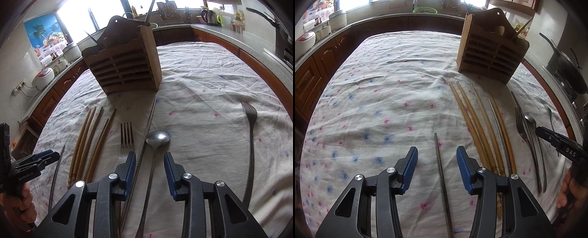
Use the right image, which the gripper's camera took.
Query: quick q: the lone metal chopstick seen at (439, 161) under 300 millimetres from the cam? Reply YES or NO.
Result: YES.
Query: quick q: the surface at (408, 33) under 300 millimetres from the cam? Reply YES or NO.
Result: NO.
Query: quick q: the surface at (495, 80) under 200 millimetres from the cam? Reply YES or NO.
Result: NO.
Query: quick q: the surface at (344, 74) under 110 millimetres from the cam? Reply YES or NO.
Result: NO.
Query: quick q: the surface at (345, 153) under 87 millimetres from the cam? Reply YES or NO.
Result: NO.
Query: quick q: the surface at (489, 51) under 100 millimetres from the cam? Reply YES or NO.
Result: NO.
